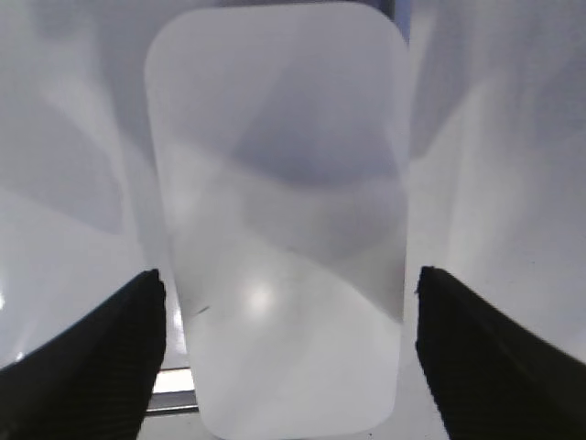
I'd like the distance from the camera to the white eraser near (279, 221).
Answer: The depth is 121 mm.
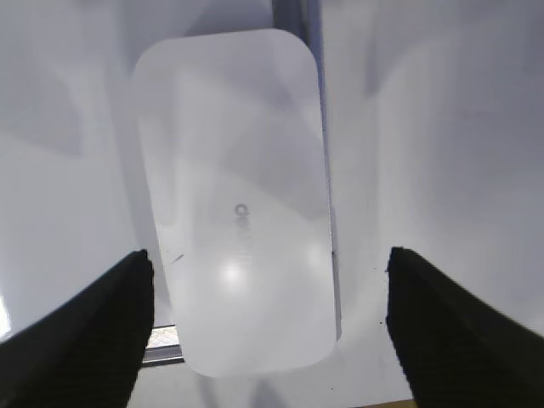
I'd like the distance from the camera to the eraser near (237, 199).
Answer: The depth is 150 mm.
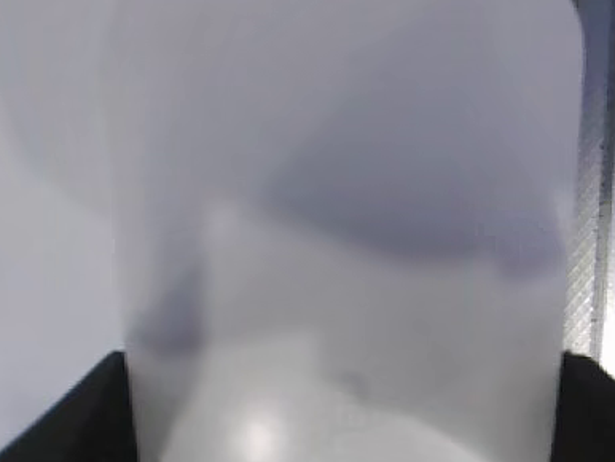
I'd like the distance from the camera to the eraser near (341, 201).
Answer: The depth is 104 mm.
